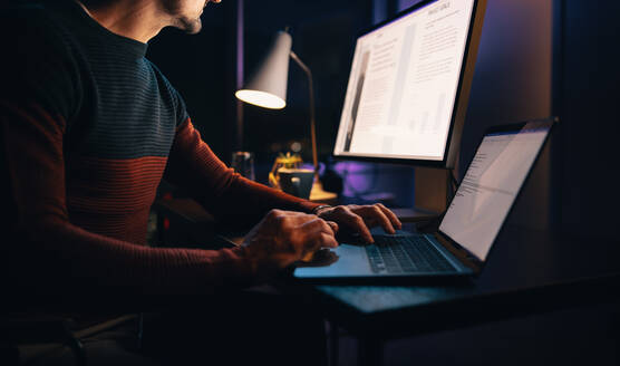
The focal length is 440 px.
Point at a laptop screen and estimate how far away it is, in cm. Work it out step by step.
Position in the image: (492, 186)
Edge pixels: (458, 243), (531, 122)
Size in the image = √((531 - 458)² + (243 - 122)²) = 141 px
Physical size ≈ 19.1 cm
Distance = focal length × physical size / size in the image = 440 × 19.1 / 141 = 59.6 cm
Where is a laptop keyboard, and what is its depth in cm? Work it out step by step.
Position in the image: (406, 256)
Edge pixels: (366, 251), (453, 266)
Size in the image = √((453 - 366)² + (266 - 251)²) = 88 px
Physical size ≈ 11.4 cm
Distance = focal length × physical size / size in the image = 440 × 11.4 / 88 = 57.0 cm
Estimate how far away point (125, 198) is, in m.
0.752
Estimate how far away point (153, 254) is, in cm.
51.0
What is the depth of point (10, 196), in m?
0.475
